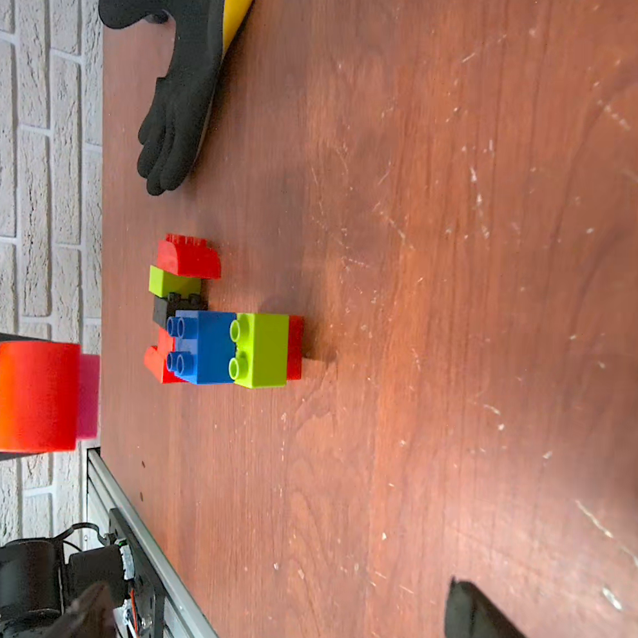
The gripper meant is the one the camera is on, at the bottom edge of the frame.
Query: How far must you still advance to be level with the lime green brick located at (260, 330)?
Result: approximately 12 cm
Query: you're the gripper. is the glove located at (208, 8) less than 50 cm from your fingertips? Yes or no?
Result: yes
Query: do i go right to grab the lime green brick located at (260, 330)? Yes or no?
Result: no
